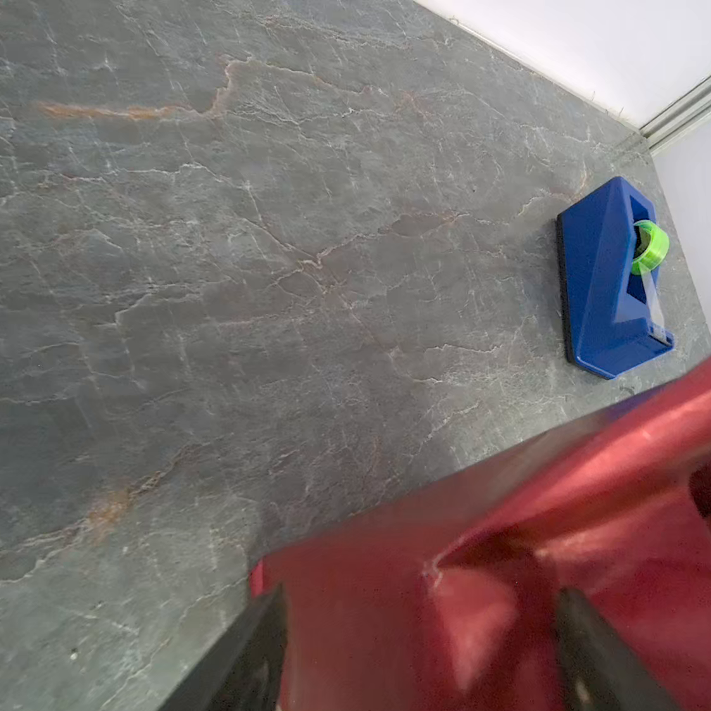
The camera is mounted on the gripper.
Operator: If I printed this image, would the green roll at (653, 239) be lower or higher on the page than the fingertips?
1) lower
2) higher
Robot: 2) higher
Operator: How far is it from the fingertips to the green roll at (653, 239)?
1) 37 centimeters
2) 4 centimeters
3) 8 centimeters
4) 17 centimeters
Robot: 1) 37 centimeters
